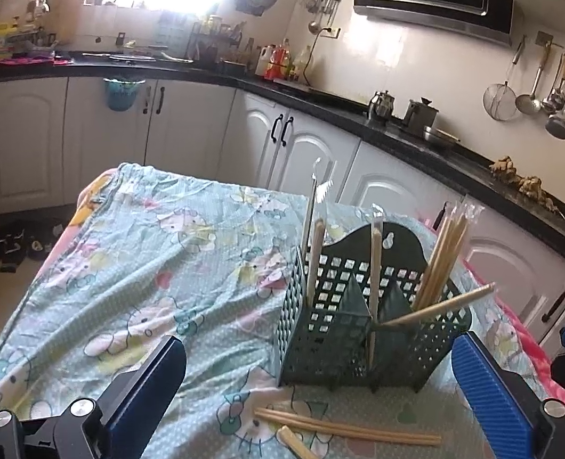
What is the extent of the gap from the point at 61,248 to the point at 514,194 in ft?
3.54

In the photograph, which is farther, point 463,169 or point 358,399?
point 463,169

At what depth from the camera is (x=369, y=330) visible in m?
0.27

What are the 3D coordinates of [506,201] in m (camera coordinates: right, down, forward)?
(0.533, -0.077, 0.658)

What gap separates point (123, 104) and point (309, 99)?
0.77 m

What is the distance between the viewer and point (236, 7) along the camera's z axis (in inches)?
68.42

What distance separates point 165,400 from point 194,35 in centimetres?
207.4

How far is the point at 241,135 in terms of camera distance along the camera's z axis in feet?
5.04

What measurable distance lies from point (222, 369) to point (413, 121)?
127.0 centimetres

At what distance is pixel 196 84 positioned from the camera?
1.40 meters

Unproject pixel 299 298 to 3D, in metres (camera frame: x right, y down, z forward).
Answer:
(0.014, 0.057, 0.270)

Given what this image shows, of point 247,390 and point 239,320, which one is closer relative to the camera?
point 247,390

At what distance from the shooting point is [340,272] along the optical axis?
0.32 m

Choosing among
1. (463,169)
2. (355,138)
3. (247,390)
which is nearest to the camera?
(247,390)

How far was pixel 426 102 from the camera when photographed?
125.3cm

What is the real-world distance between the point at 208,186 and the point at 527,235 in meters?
0.74

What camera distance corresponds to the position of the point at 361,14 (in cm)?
151.0

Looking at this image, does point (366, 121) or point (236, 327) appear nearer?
point (236, 327)

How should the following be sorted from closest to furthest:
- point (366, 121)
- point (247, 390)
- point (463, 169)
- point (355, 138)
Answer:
point (247, 390)
point (463, 169)
point (355, 138)
point (366, 121)

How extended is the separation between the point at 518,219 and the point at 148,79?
1445 millimetres

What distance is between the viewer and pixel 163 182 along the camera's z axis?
613 millimetres

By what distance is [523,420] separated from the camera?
0.183ft

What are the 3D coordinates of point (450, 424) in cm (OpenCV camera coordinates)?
(18.1, 21.4, 28.1)
